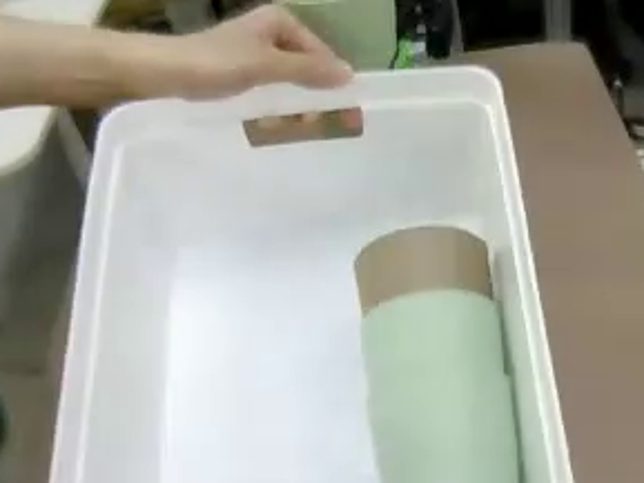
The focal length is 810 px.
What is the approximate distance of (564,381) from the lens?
24.17 inches

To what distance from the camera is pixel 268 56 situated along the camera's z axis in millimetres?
521

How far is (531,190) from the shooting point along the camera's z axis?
783 mm

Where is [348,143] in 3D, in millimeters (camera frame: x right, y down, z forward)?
(18, -67, 550)

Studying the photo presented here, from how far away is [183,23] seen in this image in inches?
112.66

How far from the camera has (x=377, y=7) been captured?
54.4cm

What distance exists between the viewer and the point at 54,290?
2.312 metres

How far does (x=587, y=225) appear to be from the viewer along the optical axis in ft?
2.406

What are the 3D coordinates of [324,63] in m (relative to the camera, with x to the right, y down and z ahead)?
(0.001, -0.117, 0.521)

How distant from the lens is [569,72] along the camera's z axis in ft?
3.022

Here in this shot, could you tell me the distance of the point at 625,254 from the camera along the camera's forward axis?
69.7 centimetres

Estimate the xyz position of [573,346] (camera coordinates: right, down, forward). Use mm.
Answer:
(206, 83, 636)
